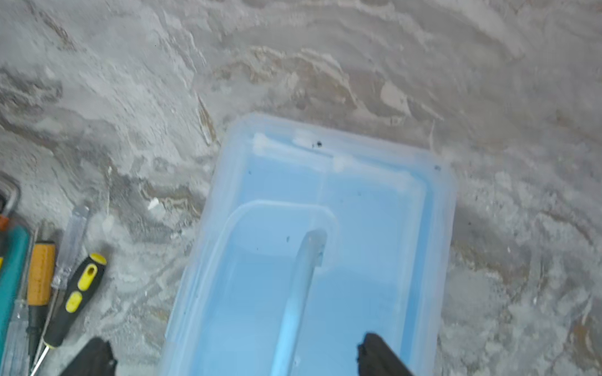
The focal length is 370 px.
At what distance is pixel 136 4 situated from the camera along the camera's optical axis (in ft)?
1.317

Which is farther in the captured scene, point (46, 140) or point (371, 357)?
point (46, 140)

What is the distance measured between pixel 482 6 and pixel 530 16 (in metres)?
0.041

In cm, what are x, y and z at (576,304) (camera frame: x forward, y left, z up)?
(33.8, -20.1, -7.8)

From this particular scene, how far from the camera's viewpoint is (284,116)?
0.371 metres

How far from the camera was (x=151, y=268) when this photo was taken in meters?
0.344

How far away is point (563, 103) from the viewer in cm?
37.0

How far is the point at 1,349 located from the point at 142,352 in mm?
140

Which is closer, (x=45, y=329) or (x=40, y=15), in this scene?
(x=45, y=329)

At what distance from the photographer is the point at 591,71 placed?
37.5cm

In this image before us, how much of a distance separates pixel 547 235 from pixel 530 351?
0.085 meters

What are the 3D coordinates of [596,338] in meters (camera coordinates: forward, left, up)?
(0.334, -0.209, -0.099)

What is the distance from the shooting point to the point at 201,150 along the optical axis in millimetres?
365

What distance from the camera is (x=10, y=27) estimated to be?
1.312 ft

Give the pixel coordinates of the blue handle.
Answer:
[289,319]

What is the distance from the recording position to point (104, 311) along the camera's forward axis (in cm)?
33.7

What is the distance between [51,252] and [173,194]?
131 mm

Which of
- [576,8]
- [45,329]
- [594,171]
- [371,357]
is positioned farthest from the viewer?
[576,8]
